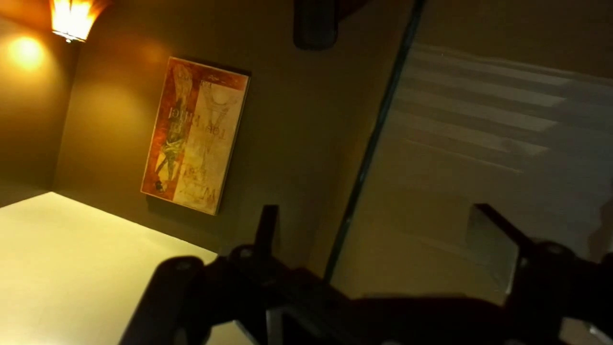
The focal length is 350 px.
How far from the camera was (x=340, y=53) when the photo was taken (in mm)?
2019

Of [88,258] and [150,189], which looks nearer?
[88,258]

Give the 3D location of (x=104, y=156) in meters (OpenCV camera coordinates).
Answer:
(-1.344, -0.120, 2.309)

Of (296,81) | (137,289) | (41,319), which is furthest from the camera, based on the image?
(296,81)

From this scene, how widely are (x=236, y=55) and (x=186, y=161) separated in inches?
28.46

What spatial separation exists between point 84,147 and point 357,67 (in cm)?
185.0

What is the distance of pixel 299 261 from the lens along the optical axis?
2.161m

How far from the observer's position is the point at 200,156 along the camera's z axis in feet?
7.191

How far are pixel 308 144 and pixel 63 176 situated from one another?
1681mm

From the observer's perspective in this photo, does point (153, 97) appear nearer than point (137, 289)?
No

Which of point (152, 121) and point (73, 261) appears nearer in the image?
point (73, 261)

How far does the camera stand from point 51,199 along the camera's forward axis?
2.277m

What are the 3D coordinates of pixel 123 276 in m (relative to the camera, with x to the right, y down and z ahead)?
(-0.908, 0.500, 1.722)

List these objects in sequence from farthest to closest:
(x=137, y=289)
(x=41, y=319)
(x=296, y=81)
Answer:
1. (x=296, y=81)
2. (x=137, y=289)
3. (x=41, y=319)

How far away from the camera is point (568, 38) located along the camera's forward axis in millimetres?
561

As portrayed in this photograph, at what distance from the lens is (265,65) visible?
2.098 meters

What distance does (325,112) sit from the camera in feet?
6.734

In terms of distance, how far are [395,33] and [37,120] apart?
209.9 centimetres

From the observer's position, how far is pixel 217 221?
7.274 feet

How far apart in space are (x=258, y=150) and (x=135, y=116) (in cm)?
84.5

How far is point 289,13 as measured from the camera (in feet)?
6.742

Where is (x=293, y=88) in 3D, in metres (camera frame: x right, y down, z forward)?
(-0.092, -0.508, 2.078)

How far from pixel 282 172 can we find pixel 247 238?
0.478 meters
